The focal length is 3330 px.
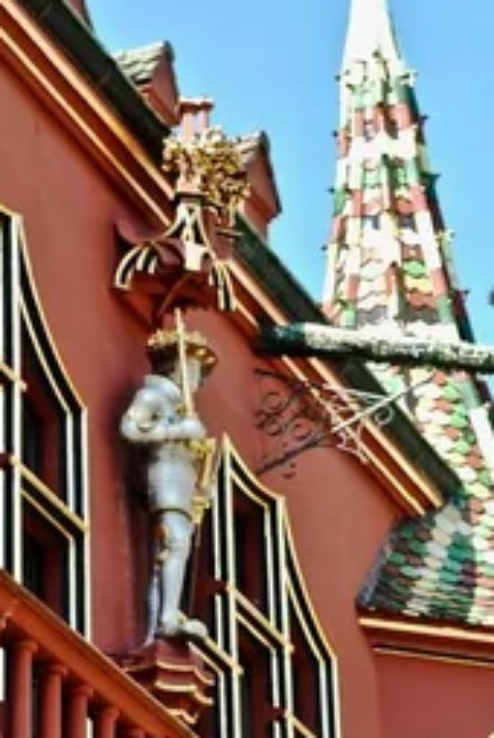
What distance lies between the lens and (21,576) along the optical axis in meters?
13.8

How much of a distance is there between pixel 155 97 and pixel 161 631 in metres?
2.90

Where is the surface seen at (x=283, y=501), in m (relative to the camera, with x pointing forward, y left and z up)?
(16.53, -0.18, -0.66)

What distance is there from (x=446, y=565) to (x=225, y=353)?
104 inches

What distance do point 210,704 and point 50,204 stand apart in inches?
91.1

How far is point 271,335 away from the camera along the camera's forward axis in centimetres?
1672

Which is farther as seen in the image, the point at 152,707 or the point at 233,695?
the point at 233,695

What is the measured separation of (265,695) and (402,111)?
20.2 ft

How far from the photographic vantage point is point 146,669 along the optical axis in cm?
1413

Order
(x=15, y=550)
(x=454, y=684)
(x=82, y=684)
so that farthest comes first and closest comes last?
1. (x=454, y=684)
2. (x=15, y=550)
3. (x=82, y=684)

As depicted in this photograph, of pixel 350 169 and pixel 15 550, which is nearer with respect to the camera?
pixel 15 550

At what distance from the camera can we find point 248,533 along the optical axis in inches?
644

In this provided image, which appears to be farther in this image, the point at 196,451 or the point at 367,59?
the point at 367,59

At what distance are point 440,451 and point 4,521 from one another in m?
6.40

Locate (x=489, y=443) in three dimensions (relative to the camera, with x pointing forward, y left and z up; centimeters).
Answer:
(1968, -144, -44)

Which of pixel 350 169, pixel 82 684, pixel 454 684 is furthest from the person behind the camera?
pixel 350 169

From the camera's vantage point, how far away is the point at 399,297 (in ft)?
65.8

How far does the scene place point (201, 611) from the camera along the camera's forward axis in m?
15.4

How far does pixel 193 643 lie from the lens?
577 inches

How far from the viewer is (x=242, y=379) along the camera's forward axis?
16575 mm

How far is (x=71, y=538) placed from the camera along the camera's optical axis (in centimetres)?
1406

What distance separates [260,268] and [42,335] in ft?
8.98

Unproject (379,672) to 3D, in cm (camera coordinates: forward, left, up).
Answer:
(1749, -70, -160)
